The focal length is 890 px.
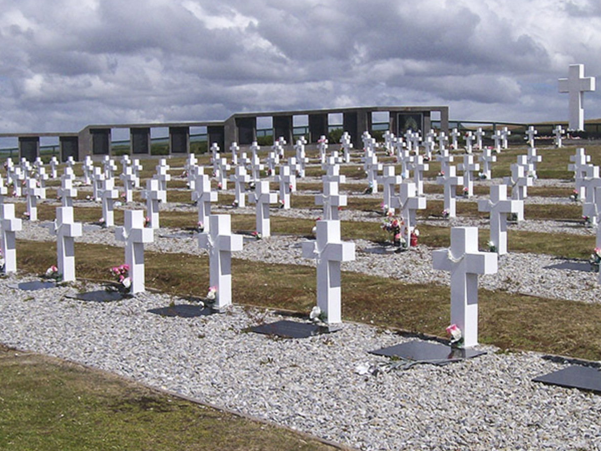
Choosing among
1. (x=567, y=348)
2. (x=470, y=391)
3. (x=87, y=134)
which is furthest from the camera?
(x=87, y=134)

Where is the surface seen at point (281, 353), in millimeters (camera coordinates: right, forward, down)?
(-233, 10974, 1579)

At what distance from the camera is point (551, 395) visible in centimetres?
868

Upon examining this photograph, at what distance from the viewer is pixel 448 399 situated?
28.6 feet

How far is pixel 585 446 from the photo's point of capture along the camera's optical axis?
23.7 ft

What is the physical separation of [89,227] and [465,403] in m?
18.2

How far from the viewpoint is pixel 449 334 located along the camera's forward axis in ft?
35.8

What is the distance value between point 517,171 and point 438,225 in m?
6.27

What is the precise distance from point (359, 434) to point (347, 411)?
0.69 metres

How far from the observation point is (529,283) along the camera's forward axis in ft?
48.4

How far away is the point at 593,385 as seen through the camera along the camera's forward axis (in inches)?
348

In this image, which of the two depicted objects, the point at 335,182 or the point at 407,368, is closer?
the point at 407,368

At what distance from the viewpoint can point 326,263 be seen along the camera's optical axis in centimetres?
1244

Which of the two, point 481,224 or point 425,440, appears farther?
point 481,224

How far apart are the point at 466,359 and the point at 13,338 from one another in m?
6.26

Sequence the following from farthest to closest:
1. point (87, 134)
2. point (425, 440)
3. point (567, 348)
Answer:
point (87, 134) > point (567, 348) > point (425, 440)

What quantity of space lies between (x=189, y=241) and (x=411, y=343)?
1129 centimetres

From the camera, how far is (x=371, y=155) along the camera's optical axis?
34.1m

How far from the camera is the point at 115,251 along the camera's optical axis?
66.5 ft

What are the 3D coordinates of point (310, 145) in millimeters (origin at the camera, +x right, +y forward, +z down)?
(587, 52899, -4755)

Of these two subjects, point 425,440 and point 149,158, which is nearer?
point 425,440

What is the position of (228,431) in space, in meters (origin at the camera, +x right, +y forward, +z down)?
(-0.63, 7.83, 1.81)

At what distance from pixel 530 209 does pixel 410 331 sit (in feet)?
45.5
